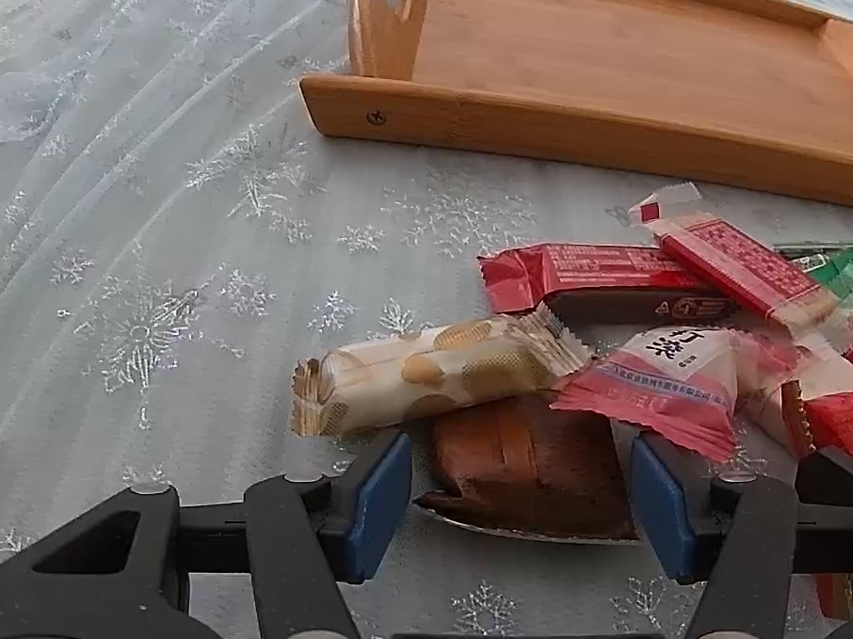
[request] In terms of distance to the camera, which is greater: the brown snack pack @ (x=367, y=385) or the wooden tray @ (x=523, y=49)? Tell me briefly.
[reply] The wooden tray is further.
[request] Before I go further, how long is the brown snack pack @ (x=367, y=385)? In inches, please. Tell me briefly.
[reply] 3 in or so.
